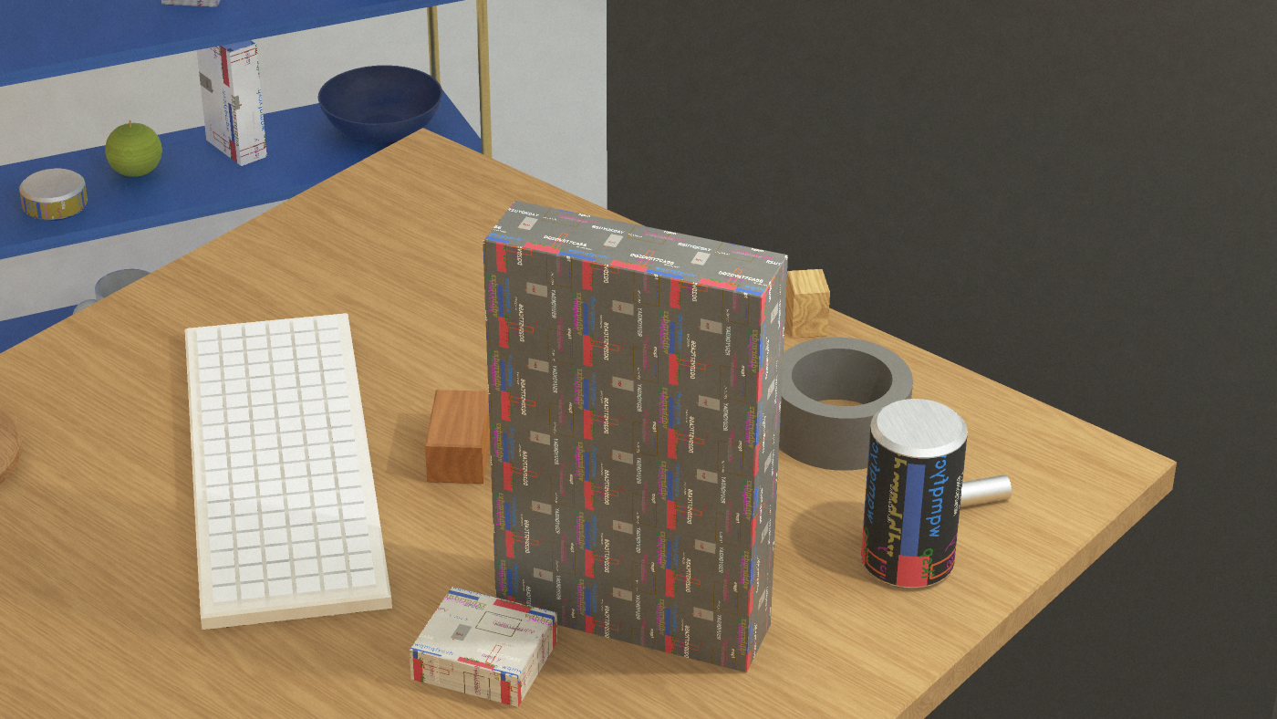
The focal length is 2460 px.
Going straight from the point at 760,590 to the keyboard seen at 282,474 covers 0.4 meters.
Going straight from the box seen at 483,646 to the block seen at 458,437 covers 0.2 meters.
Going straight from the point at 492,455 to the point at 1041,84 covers 0.7 meters.
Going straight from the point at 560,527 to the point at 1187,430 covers 0.8 meters.
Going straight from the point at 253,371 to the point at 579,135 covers 2.1 meters.
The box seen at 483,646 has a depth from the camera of 1.6 meters.
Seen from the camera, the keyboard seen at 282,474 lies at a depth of 1.8 meters.
